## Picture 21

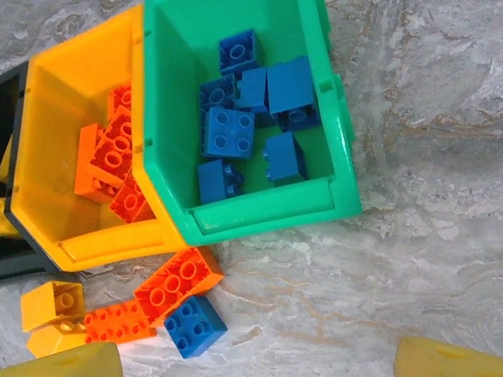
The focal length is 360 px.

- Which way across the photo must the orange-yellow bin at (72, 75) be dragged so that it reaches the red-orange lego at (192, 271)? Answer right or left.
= right
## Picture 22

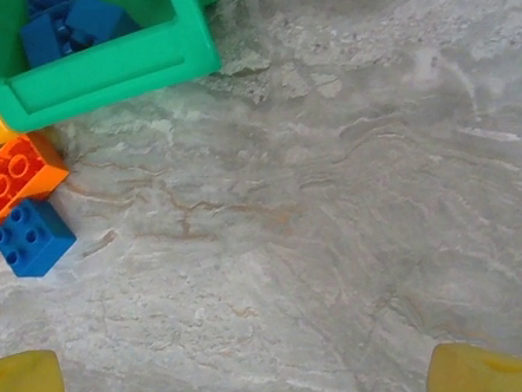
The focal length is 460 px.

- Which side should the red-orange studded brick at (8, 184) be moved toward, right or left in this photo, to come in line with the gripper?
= right
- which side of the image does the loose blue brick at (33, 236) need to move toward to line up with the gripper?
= right
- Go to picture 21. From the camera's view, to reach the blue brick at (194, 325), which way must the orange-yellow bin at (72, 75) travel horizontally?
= right
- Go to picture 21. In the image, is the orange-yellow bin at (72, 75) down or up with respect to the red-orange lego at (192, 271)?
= up
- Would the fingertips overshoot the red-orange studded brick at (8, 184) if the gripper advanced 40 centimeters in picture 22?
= Yes.
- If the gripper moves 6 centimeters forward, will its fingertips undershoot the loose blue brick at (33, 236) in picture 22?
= Yes.
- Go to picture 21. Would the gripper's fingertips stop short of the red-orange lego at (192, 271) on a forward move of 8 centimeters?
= Yes.
